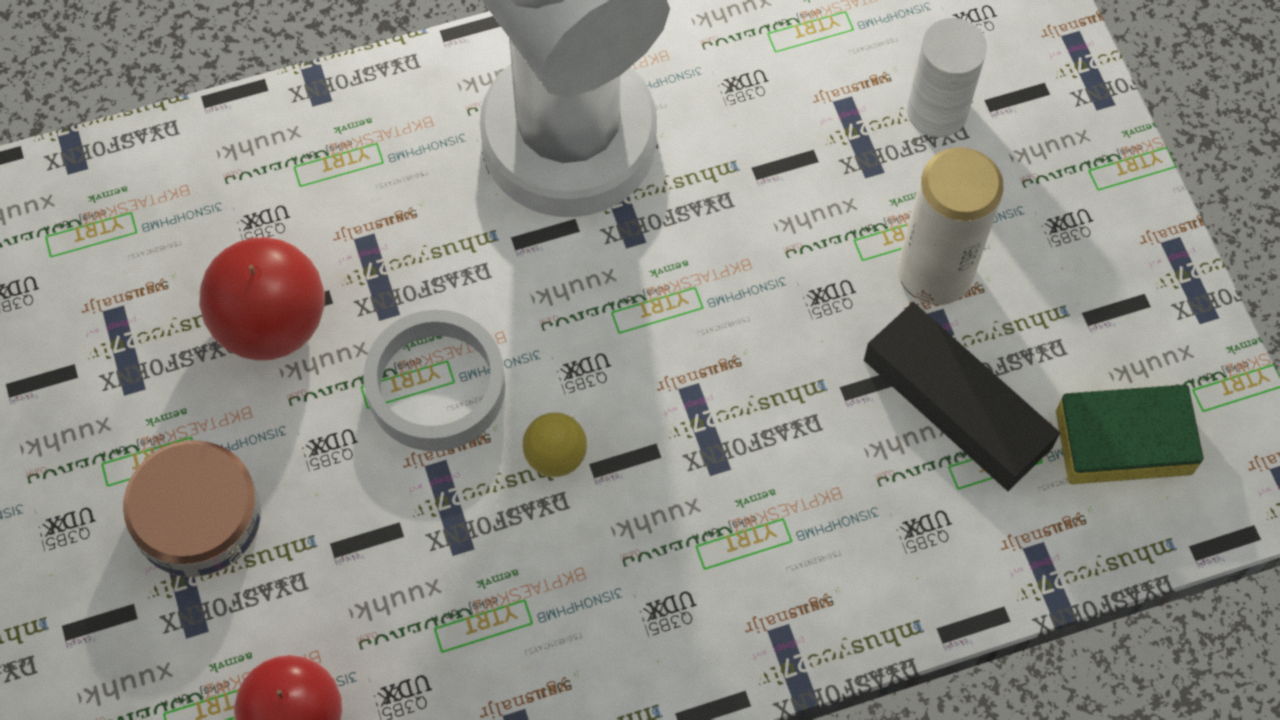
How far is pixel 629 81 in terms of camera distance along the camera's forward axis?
1.504m

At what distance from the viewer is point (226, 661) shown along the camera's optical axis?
53.85 inches

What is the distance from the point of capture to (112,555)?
1396 millimetres

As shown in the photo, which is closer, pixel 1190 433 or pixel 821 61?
pixel 1190 433

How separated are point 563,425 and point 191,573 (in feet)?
0.849

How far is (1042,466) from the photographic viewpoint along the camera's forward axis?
56.18 inches

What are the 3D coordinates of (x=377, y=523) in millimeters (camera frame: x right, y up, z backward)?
(-173, -108, -1407)

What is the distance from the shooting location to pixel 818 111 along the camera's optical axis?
1536mm

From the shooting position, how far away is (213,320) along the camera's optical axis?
140.3 cm

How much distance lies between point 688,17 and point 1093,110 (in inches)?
11.87

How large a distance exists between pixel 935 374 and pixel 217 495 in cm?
47.8

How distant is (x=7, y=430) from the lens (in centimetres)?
143.1

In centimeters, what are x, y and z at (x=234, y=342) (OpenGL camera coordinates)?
(-26.7, 1.2, -140.4)

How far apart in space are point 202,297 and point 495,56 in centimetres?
29.4

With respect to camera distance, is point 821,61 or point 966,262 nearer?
point 966,262

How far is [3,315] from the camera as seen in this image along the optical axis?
1.465 m

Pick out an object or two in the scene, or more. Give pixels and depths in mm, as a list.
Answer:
- can (192, 508): 1373 mm
- sponge (1129, 434): 1406 mm

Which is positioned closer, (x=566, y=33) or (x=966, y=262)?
(x=566, y=33)
